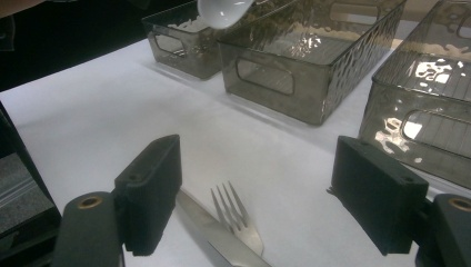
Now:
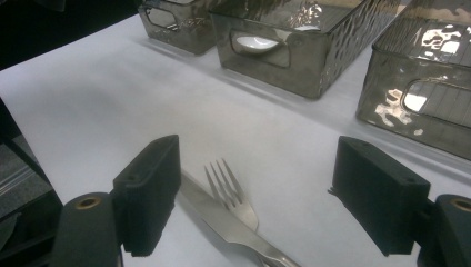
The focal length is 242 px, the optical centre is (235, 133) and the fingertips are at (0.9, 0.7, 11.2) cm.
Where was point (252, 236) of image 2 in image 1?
[257, 260]
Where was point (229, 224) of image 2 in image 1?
[234, 247]
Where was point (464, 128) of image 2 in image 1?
[462, 157]
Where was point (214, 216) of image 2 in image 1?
[220, 239]
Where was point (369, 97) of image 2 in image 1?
[369, 125]
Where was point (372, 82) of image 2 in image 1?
[372, 111]
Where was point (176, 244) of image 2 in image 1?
out of view
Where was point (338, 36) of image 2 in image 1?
[339, 67]
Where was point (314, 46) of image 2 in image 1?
[317, 75]
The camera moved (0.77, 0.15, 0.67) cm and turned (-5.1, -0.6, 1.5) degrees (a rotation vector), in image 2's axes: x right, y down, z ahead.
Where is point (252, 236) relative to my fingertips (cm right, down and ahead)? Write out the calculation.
Match in image 1: (257, 260)
Lens distortion: small
Corrected for the turn = (257, 260) rotated by (5.1, 0.6, -1.5) degrees = (262, 233)
Parallax in x = 262 - 252 = 10 px
Pixels from centre = 262 - 235 = 27 px
Depth = (focal length × move right - pixels from centre × move ahead) / parallax = (242 × 0.77 - 27 × 0.67) / 10 = (186.34 - 18.09) / 10 = 168.25 / 10 = 16.8 cm
Right of the camera = (x - centre x) × depth / focal length = (252 - 235) × 16.8 / 242 = 1.2 cm
Down from the camera = (y - centre y) × depth / focal length = (236 - 133) × 16.8 / 242 = 7.2 cm
Offset = (right, down, depth) - fingertips = (1.2, 7.2, 16.8) - (0.9, 0.7, 11.2) = (0.3, 6.5, 5.6) cm
Would the fingertips close on that exact spot? no
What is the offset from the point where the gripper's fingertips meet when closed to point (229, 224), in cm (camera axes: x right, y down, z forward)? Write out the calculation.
Match in image 1: (234, 247)
Lens distortion: small
Corrected for the turn = (234, 247) rotated by (5.1, 0.6, -1.5) degrees = (239, 222)
Parallax in x = 239 - 229 = 10 px
Pixels from centre = 239 - 235 = 4 px
Depth = (focal length × move right - pixels from centre × move ahead) / parallax = (242 × 0.77 - 4 × 0.67) / 10 = (186.34 - 2.68) / 10 = 183.66 / 10 = 18.4 cm
Right of the camera = (x - centre x) × depth / focal length = (229 - 235) × 18.4 / 242 = -0.5 cm
Down from the camera = (y - centre y) × depth / focal length = (224 - 133) × 18.4 / 242 = 6.9 cm
Offset = (right, down, depth) - fingertips = (-0.5, 6.9, 18.4) - (0.9, 0.7, 11.2) = (-1.4, 6.2, 7.2) cm
Would the fingertips close on that exact spot? no
